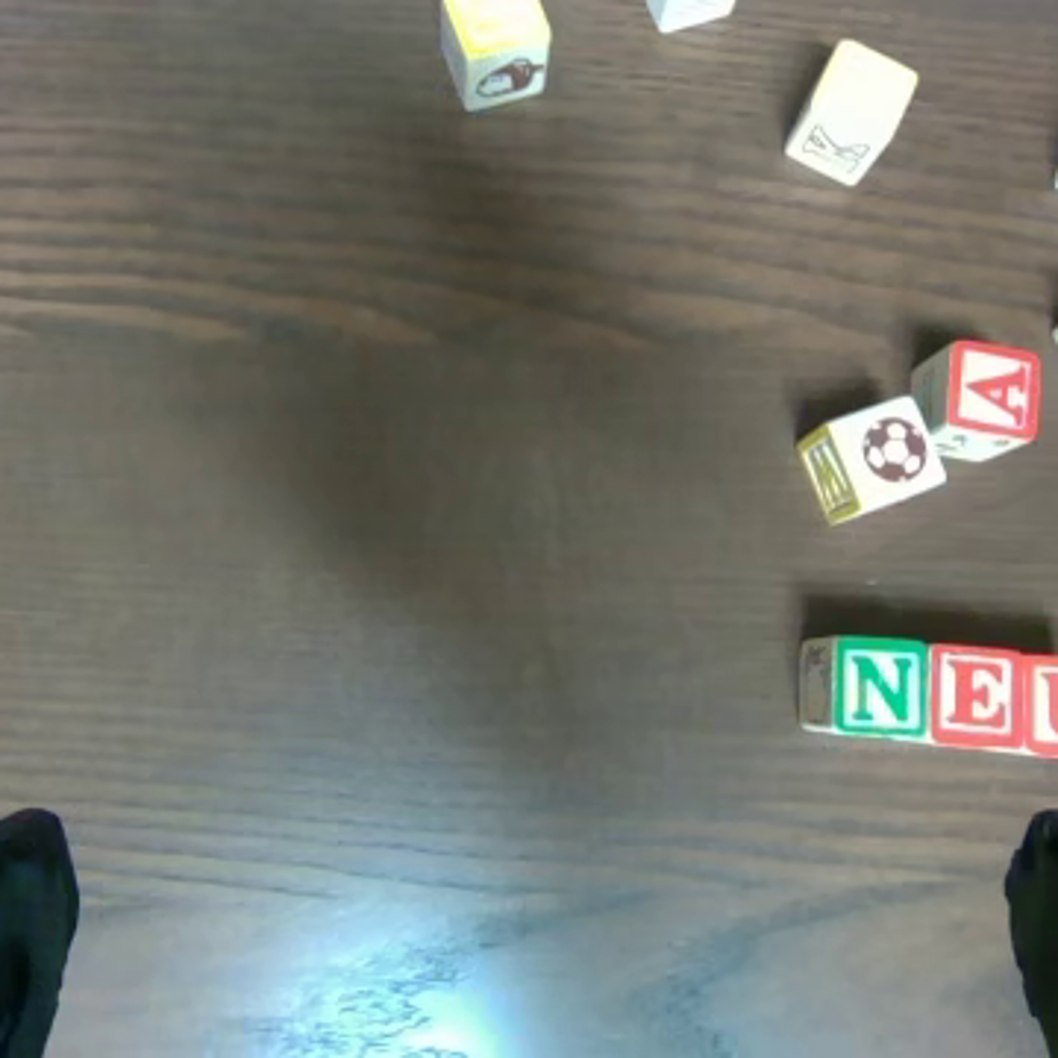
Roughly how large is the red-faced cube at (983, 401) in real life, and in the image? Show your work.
Physical size ≈ 3.7 cm
Endpoints: (918, 401), (1038, 401)
Apparent size = 1038 - 918 = 120 px
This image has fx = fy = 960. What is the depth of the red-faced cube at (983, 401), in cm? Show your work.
Depth = focal length × physical size / apparent size = 960 × 3.7 / 120 = 29.6 cm
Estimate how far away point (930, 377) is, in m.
0.317
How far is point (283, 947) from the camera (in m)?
0.291
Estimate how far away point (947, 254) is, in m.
0.346
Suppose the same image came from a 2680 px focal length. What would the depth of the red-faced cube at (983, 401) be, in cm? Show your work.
Depth = focal length × physical size / apparent size = 2680 × 3.7 / 120 = 82.6 cm
